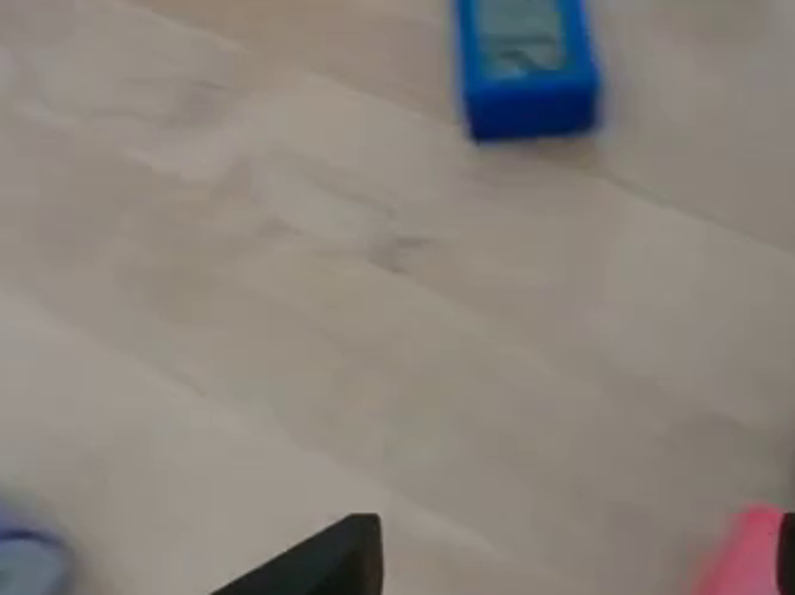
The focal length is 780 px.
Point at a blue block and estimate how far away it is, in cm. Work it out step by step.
Position in the image: (523, 30)
Endpoints: (458, 58), (590, 48)
Size in the image = sqrt((590 - 458)^2 + (58 - 48)^2) = 132 px
Actual size ≈ 3.5 cm
Distance from the camera = focal length * actual size / size in the image = 780 * 3.5 / 132 = 20.7 cm
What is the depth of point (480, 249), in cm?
19.8
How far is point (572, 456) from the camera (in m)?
0.173
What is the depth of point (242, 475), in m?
0.174
